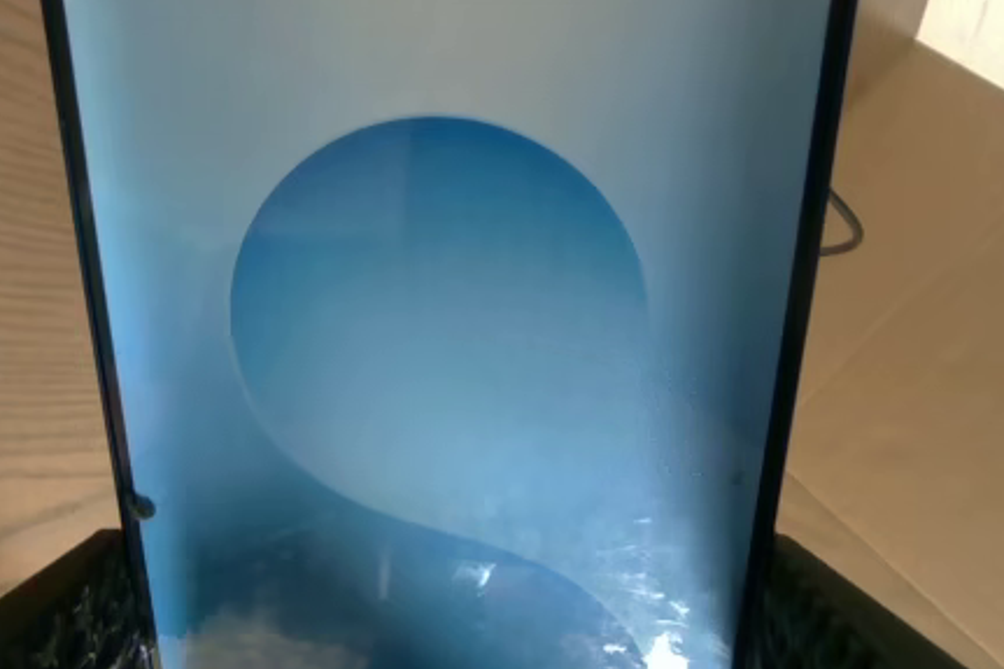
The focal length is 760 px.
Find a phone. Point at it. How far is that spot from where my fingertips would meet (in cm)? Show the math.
Where the fingertips would meet: at (444, 577), depth ≈ 9.5 cm
Phone: at (450, 110), depth ≈ 7.2 cm
Ahead = object depth − fingertip depth = 7.2 − 9.5 = -2.3 cm
Right of the fingertips ≈ 0.1 cm
Down from the fingertips ≈ -5.2 cm
Straight-line distance = √(ahead² + right² + down²) = √((-2.3)² + 0.1² + (-5.2)²) = 5.7 cm
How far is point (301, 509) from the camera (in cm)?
8.5
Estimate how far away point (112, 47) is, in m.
0.070
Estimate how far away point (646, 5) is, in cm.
6.8
